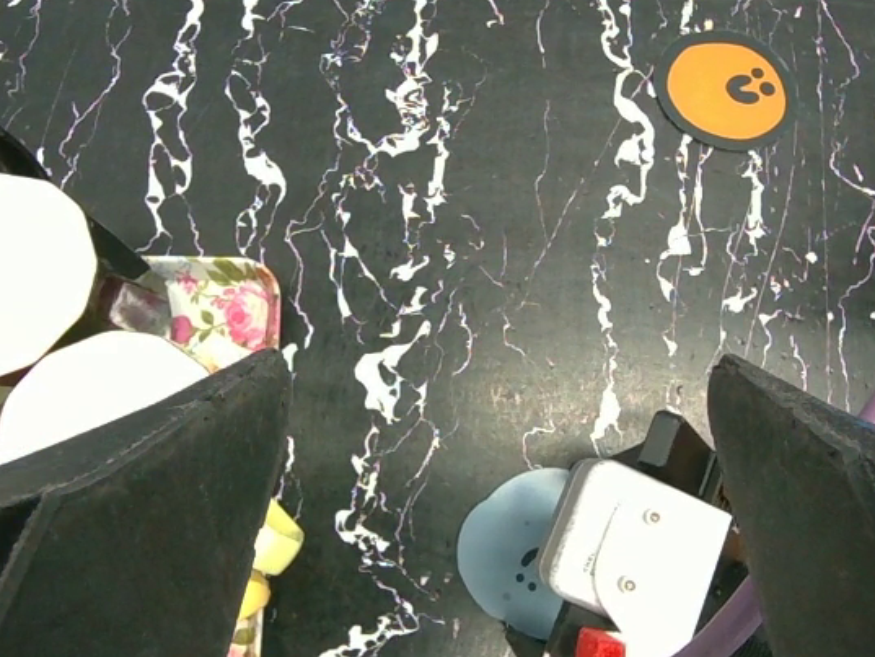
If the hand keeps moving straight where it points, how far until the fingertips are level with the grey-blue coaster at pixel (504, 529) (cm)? 5 cm
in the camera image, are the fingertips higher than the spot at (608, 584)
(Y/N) Y
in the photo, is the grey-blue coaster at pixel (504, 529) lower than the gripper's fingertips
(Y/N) Y
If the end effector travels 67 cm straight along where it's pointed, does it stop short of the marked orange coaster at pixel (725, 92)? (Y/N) N
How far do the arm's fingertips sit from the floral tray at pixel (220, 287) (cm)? 29 cm
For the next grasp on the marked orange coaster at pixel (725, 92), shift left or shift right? Right
